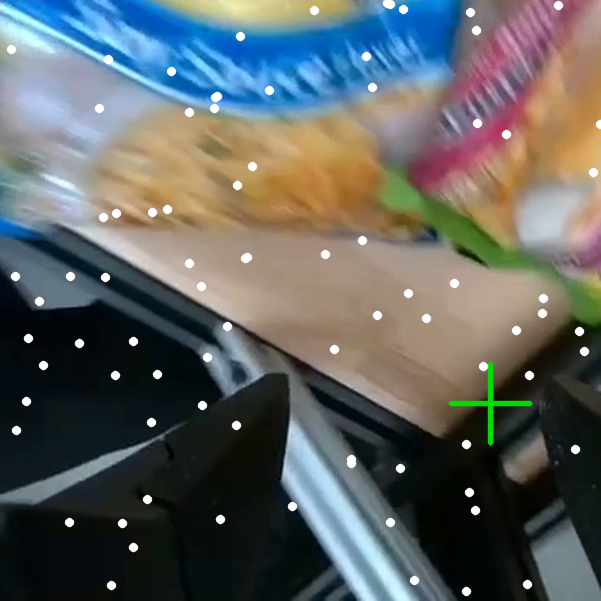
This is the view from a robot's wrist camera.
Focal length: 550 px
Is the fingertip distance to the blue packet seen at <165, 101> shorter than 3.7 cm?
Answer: No
